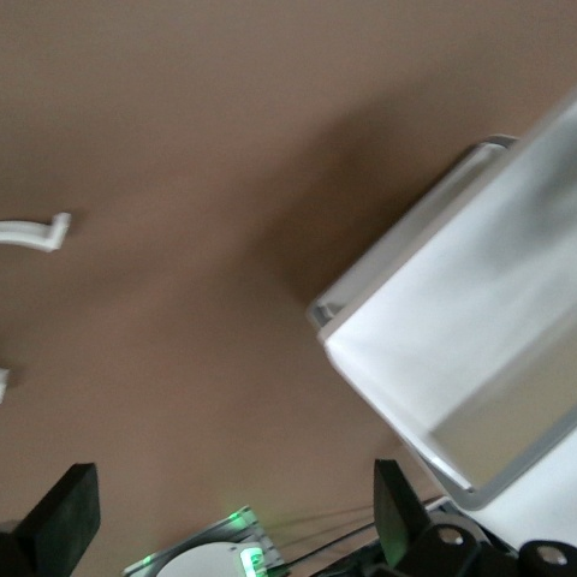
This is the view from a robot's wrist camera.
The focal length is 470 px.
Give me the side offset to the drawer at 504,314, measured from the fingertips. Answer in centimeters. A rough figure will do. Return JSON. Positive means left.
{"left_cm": -19}
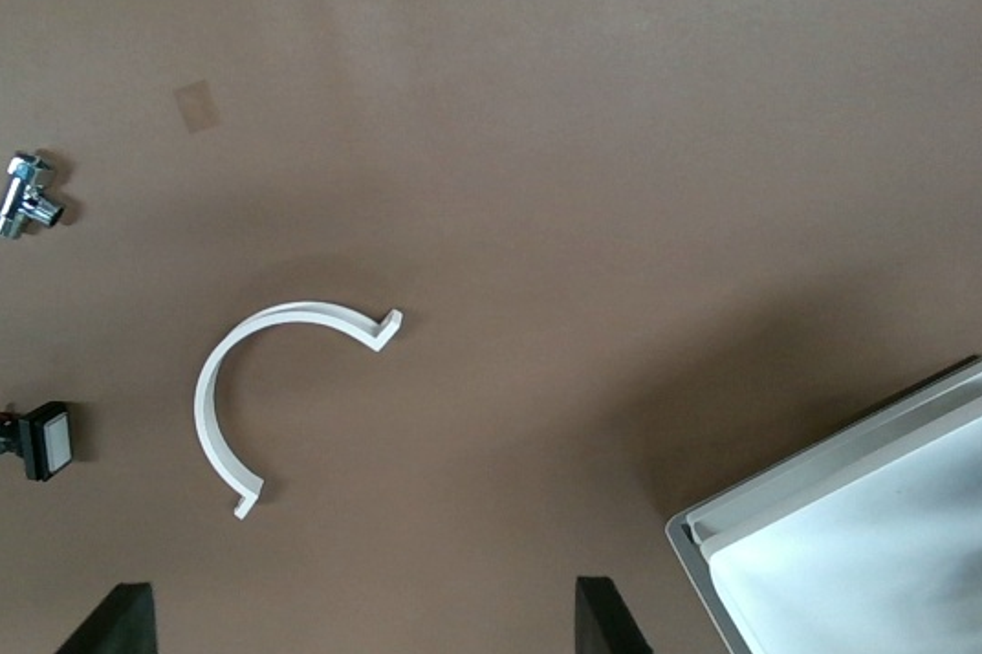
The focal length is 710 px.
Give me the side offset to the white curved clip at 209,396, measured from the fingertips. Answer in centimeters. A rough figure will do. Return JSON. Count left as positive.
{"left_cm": 14}
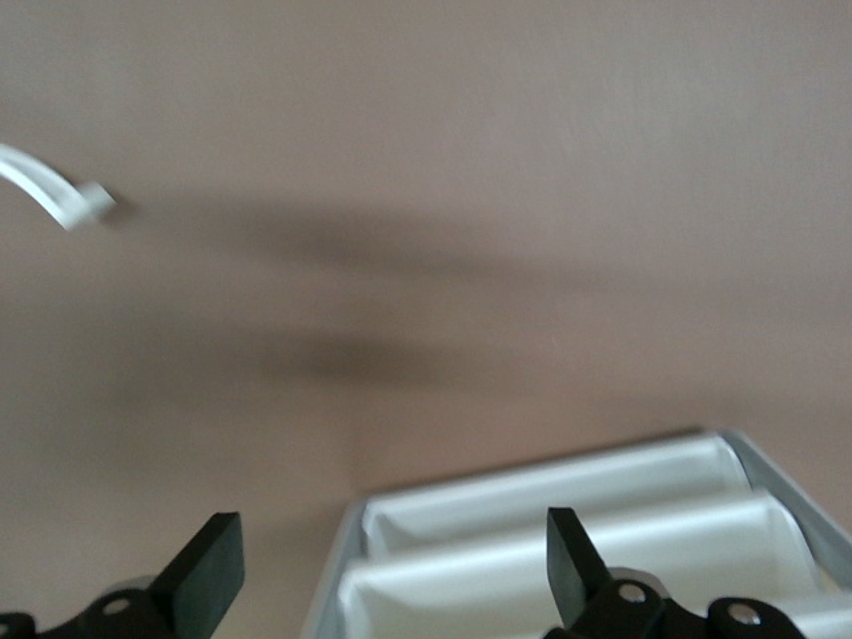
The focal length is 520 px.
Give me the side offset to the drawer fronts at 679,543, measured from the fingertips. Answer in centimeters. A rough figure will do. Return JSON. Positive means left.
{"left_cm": -15}
